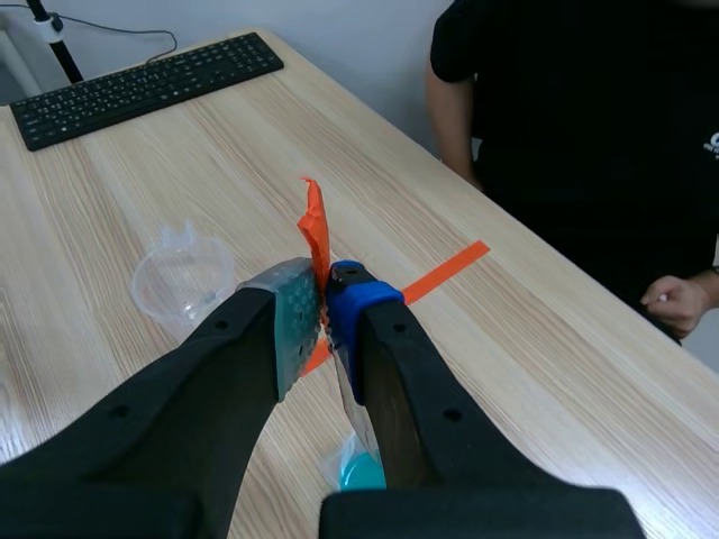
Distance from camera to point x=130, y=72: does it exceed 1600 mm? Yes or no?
no
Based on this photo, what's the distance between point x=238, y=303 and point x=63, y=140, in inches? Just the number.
28.0
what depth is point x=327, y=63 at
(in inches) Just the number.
35.4
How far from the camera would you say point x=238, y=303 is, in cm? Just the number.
9.6
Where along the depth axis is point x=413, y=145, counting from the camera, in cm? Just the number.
65.4
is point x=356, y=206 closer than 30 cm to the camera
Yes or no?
no
